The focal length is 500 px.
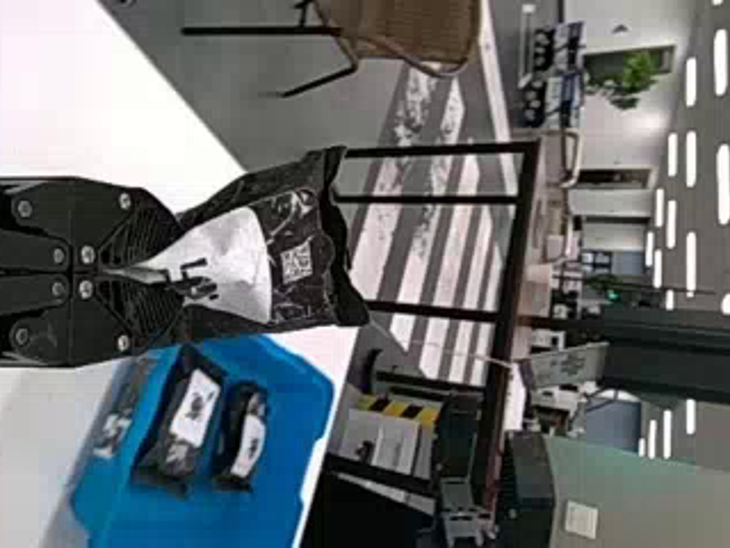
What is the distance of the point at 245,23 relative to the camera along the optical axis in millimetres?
1747

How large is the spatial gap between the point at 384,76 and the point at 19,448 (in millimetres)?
2844

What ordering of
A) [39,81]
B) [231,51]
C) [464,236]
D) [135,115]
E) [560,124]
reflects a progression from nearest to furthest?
[39,81] → [135,115] → [231,51] → [464,236] → [560,124]

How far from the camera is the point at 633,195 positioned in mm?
7633

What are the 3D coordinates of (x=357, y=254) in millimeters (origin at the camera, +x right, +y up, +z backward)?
(-47, 106, -2679)

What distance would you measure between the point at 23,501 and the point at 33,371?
0.11 m

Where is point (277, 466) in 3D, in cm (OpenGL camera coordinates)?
(-11.8, -25.8, -65.4)

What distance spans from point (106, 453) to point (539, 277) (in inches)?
61.40

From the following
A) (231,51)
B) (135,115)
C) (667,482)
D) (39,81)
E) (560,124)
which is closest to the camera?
(39,81)

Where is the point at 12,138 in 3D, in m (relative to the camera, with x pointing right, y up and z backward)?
(-0.264, 0.102, -0.353)

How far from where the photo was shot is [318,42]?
2.22m

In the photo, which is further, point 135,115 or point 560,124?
point 560,124

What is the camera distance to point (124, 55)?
0.43 m

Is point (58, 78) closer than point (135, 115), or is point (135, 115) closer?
point (58, 78)

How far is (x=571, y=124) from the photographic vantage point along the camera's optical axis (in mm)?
7948

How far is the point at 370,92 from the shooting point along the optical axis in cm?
272.4

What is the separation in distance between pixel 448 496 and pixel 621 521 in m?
2.05

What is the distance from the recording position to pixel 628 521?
2019mm

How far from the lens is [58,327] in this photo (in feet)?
0.45

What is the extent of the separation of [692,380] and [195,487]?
66.18 inches

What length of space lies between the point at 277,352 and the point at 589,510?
2038 millimetres

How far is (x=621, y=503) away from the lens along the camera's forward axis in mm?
2063

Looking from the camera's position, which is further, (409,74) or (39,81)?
(409,74)
